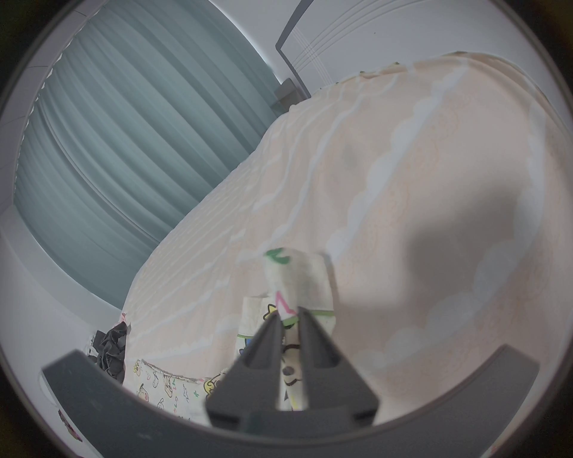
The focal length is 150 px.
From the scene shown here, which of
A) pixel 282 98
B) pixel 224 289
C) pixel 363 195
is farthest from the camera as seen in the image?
pixel 282 98

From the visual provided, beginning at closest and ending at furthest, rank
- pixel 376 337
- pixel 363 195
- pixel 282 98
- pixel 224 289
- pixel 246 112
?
pixel 376 337
pixel 363 195
pixel 224 289
pixel 282 98
pixel 246 112

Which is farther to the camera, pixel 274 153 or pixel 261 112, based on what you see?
pixel 261 112

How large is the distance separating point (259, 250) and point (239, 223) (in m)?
0.128

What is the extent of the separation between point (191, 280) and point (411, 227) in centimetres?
35.9

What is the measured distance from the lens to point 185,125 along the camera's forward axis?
875 millimetres

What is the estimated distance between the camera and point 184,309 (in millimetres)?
234

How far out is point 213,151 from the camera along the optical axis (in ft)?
3.443

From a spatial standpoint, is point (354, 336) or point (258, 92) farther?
point (258, 92)

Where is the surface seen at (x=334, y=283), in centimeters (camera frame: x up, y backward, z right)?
(-3.5, -9.4, 3.1)

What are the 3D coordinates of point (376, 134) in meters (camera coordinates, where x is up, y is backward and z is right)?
(0.064, -0.085, 0.061)

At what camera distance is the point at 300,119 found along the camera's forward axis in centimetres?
23.2

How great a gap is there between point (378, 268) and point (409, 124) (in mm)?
87

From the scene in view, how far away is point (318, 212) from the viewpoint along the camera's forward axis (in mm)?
132

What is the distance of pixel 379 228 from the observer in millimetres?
78

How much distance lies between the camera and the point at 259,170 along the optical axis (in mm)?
393

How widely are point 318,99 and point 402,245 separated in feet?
1.024

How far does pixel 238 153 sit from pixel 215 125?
11.11 inches

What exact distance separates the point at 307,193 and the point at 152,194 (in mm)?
1448

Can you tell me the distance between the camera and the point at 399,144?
7.1 cm

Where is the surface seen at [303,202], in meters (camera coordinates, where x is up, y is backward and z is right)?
(0.029, -0.162, 0.018)

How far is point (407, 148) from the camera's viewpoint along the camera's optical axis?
2.63 inches

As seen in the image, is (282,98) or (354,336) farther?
(282,98)
